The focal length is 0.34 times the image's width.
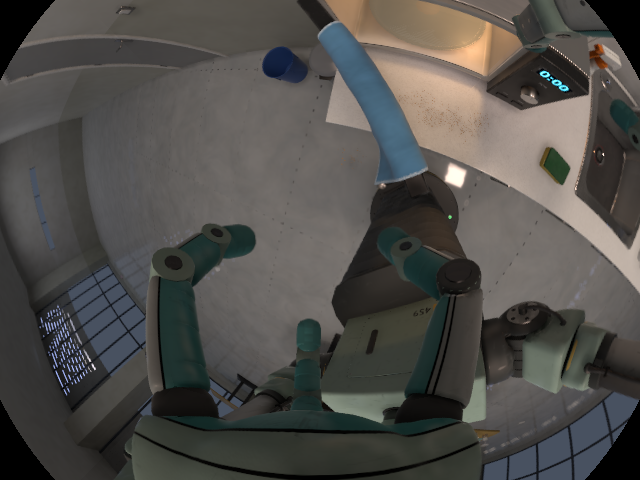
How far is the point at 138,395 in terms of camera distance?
3.221m

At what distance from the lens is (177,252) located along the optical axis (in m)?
0.071

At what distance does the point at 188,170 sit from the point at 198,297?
2141 mm

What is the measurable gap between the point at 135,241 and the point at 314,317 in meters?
4.531

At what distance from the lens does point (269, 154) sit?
1634mm

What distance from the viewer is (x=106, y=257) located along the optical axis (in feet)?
21.181

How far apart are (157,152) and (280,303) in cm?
263.4

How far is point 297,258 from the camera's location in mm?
1951

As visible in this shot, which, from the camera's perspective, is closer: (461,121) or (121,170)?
(461,121)

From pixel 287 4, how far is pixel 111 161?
5.359 meters

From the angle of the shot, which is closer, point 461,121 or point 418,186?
point 418,186

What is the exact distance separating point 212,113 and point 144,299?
22.545ft

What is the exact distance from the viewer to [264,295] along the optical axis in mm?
2366

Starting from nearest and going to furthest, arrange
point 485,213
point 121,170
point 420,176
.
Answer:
point 420,176 < point 485,213 < point 121,170

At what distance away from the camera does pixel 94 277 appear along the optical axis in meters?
5.671

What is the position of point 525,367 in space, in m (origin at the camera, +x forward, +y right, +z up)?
(0.162, 0.286, -0.177)

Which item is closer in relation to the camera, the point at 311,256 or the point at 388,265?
the point at 388,265

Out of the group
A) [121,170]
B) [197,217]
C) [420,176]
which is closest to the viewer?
[420,176]

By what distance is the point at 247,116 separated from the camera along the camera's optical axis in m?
1.558

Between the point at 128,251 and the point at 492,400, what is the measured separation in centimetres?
842.5

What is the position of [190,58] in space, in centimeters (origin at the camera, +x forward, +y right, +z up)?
(129.7, -126.8, 177.7)

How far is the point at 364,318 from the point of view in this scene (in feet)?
1.453

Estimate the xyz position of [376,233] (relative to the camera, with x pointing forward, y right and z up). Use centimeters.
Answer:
(63.1, 16.9, 1.9)
